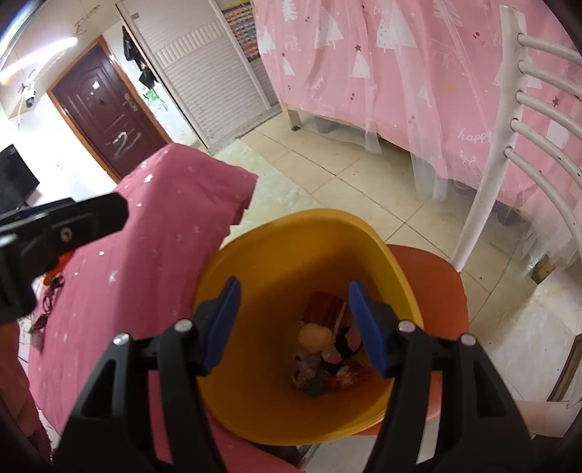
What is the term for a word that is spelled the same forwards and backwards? Such a word is called a palindrome.
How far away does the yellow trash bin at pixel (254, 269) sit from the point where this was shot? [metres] 0.283
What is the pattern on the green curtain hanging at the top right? The curtain is pink, with white tree shapes.
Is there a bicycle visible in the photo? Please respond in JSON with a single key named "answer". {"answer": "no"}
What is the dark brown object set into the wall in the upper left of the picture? A door.
